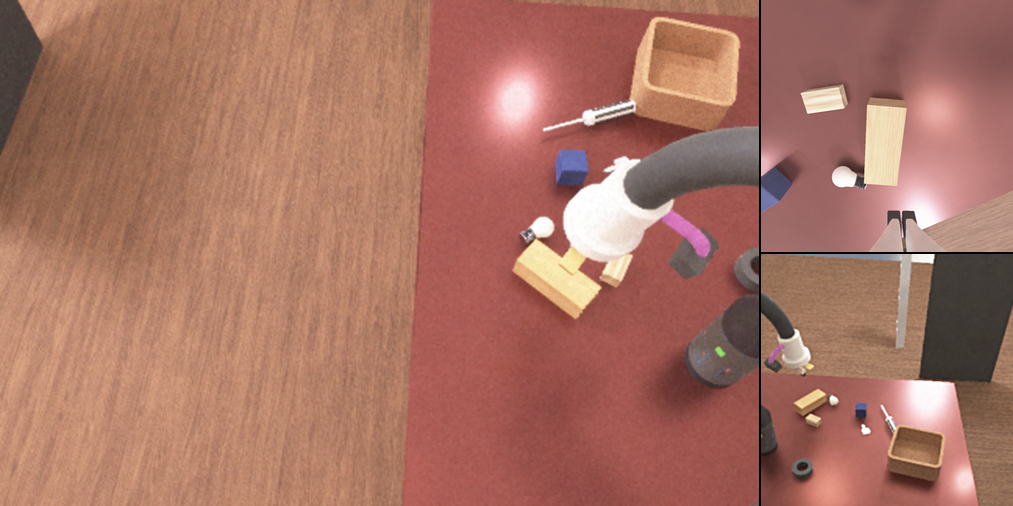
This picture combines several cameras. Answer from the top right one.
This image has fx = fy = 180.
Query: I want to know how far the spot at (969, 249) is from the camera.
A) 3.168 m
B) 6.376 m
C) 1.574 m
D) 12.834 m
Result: C
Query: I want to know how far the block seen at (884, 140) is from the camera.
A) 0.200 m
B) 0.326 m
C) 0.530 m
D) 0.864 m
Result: A
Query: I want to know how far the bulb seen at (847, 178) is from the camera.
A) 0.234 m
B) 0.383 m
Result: A
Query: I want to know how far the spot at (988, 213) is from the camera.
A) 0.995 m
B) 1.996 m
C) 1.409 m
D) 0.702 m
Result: C
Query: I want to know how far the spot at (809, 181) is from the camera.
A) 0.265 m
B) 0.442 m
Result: A
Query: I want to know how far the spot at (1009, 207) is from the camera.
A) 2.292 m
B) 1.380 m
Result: B
